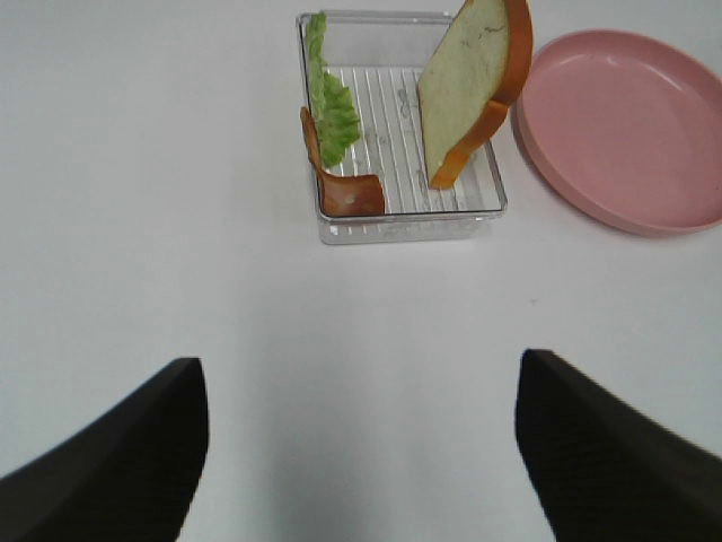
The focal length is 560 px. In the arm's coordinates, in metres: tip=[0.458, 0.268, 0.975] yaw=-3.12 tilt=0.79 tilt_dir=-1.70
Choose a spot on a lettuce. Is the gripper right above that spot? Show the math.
Lettuce: at (332, 104)
Going straight down, the gripper lands at: (287, 459)
Error right in the picture: about 0.021 m
Error up in the picture: about 0.274 m
Picture right, in the arm's axes = (cos(yaw), sin(yaw)) = (cos(-3.12), sin(-3.12)) = (-1.000, -0.022)
Picture up, in the arm's axes = (-sin(yaw), cos(yaw)) = (0.022, -1.000)
Move = error right * picture right + error up * picture up = 0.021 * (-1.000, -0.022) + 0.274 * (0.022, -1.000) = (-0.015, -0.274) m
Goal = tip + move = (0.458, 0.268) + (-0.015, -0.274) = (0.443, -0.006) m
Length of the move = sqrt((-0.015)^2 + (-0.274)^2) = 0.274 m
Lined up (within 0.02 m)? 0.274 >= 0.02, so no
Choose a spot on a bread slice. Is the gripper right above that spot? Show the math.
Bread slice: at (472, 79)
Going straight down, the gripper lands at: (287, 459)
Error right in the picture: about 0.106 m
Error up in the picture: about 0.240 m
Picture right, in the arm's axes = (cos(yaw), sin(yaw)) = (cos(-3.12), sin(-3.12)) = (-1.000, -0.022)
Picture up, in the arm's axes = (-sin(yaw), cos(yaw)) = (0.022, -1.000)
Move = error right * picture right + error up * picture up = 0.106 * (-1.000, -0.022) + 0.240 * (0.022, -1.000) = (-0.101, -0.242) m
Goal = tip + move = (0.458, 0.268) + (-0.101, -0.242) = (0.357, 0.026) m
Length of the move = sqrt((-0.101)^2 + (-0.242)^2) = 0.262 m
Lined up (within 0.02 m)? 0.262 >= 0.02, so no
